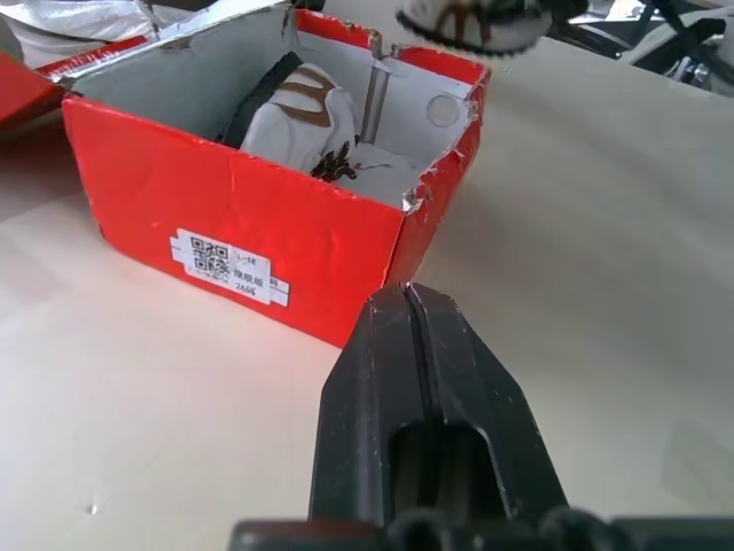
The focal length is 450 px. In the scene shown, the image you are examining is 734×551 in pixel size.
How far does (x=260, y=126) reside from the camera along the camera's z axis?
0.223 meters

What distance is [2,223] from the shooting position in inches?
9.27

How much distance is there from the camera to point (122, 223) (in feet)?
0.704

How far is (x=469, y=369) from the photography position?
0.068 metres

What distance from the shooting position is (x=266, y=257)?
0.197 meters

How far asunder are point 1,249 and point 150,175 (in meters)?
0.102

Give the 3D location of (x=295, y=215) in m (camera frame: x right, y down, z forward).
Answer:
(-0.028, -0.024, 0.178)

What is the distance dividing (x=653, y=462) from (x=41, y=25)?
0.564 metres

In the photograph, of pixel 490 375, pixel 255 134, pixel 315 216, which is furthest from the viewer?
pixel 255 134

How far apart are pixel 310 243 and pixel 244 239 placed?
0.031 metres

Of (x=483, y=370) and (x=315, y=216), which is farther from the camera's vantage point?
(x=315, y=216)

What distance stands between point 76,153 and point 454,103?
22.6cm

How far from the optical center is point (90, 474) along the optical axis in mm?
159

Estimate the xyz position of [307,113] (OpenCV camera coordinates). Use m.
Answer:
(-0.033, -0.091, 0.250)

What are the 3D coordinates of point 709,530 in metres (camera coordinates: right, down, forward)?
(0.037, 0.028, 0.049)

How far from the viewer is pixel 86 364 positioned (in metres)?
0.188

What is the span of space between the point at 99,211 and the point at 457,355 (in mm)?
207

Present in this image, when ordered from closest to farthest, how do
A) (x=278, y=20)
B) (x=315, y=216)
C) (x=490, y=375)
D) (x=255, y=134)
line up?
(x=490, y=375)
(x=315, y=216)
(x=255, y=134)
(x=278, y=20)

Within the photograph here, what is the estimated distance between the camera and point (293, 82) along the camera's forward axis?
0.258m

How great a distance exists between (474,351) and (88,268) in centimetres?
22.1

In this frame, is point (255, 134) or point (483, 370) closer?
point (483, 370)

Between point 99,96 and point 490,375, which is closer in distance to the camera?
point 490,375

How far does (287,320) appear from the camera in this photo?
218 mm
